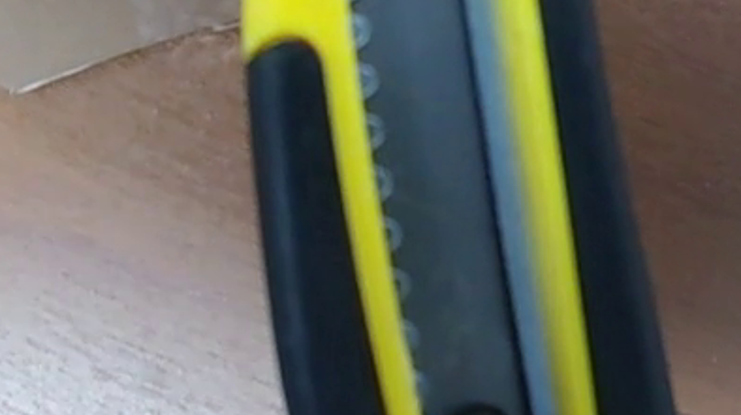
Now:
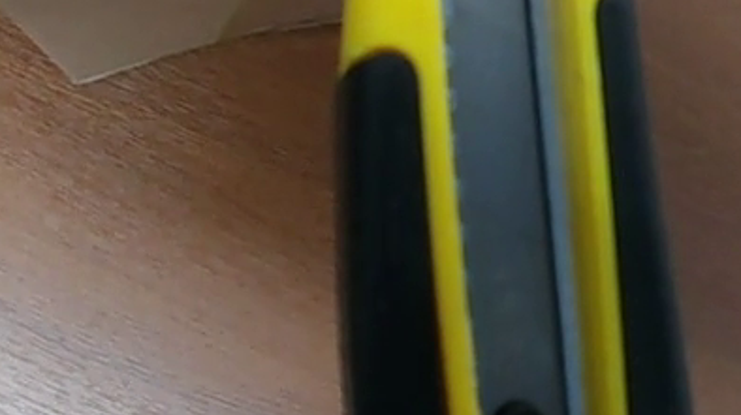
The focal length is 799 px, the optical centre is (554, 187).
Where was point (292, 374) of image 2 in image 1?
hidden
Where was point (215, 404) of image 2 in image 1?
hidden
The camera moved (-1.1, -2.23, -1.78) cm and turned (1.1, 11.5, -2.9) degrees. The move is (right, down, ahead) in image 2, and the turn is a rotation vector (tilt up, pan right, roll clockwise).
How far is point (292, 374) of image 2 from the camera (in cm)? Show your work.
In image 1: hidden, so can't triangulate
Depth by eye: about 22.3 cm
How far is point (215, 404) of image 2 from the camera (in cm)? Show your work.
In image 1: hidden, so can't triangulate
Depth by eye: about 21.2 cm
